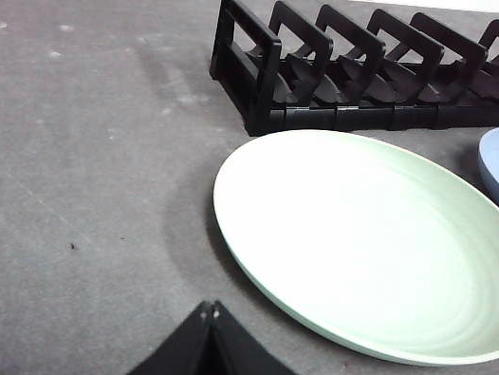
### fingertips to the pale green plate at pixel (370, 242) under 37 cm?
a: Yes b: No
a: Yes

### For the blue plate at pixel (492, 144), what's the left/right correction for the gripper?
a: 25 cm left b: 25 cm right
b: 25 cm right

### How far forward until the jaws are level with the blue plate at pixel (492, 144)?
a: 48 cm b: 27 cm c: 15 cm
b: 27 cm

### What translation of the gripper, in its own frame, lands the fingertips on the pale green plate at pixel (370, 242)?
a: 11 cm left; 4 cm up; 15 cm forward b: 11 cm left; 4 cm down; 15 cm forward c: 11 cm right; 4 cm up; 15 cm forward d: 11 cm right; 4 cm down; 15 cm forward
d: 11 cm right; 4 cm down; 15 cm forward

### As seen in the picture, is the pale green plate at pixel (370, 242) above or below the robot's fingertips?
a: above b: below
a: above

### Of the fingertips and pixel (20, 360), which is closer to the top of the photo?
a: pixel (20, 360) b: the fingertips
b: the fingertips

